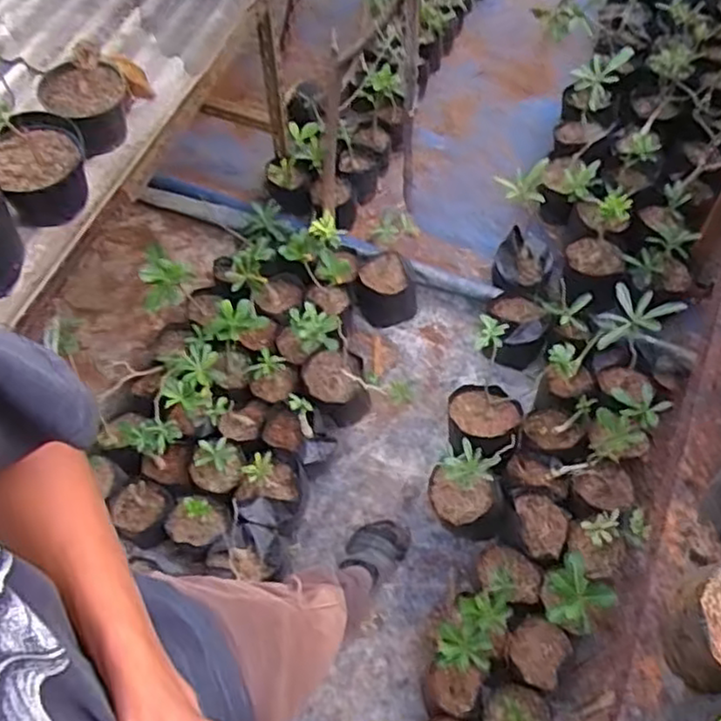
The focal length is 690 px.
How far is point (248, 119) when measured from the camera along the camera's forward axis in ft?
6.166

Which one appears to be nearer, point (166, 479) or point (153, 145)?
point (153, 145)

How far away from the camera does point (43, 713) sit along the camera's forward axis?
32.2cm

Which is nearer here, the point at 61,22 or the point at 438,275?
the point at 61,22

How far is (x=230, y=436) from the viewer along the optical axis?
156.5cm

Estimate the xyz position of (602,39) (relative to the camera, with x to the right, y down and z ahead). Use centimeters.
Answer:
(69.3, -91.7, 197.4)

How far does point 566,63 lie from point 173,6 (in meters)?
1.163

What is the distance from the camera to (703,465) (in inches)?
36.93

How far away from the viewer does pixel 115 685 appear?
15.15 inches

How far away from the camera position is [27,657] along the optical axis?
0.314 m

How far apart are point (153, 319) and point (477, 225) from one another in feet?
3.057

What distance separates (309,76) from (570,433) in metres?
1.392

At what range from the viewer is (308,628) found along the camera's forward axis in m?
0.852

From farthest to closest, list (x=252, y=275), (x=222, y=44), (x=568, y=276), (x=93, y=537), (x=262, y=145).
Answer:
(x=262, y=145) → (x=568, y=276) → (x=252, y=275) → (x=222, y=44) → (x=93, y=537)

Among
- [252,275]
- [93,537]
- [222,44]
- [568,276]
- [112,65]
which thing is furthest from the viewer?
[568,276]

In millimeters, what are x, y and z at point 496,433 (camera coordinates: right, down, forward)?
(298, 161, 1515)

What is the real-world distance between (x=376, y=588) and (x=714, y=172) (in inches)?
52.64

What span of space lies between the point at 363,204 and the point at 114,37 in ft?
2.844

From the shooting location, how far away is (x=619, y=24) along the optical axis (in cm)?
205.0

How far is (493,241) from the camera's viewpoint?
1.985m

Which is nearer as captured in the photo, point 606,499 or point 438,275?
point 606,499

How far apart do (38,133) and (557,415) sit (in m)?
1.149

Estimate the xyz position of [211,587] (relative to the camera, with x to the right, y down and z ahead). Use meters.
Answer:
(-0.166, 0.252, 0.768)
